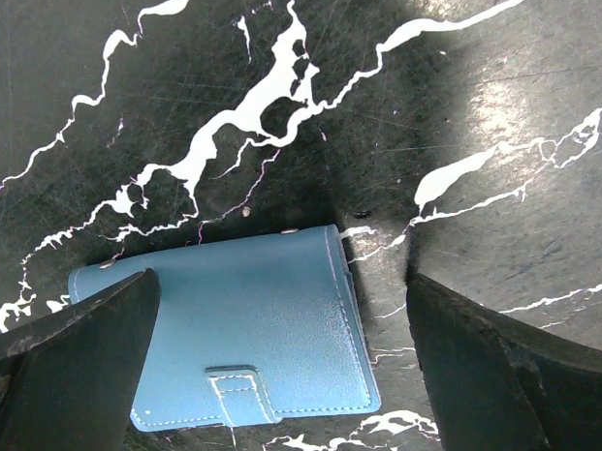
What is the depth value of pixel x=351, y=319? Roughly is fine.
14 cm from the camera.

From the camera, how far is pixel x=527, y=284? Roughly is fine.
Around 15 cm.

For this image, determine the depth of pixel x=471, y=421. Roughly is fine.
Looks like 10 cm.

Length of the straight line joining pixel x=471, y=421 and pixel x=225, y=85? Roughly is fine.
About 11 cm, straight-line.

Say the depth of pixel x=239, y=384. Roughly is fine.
Maybe 15 cm.

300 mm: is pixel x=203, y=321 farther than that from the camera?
no

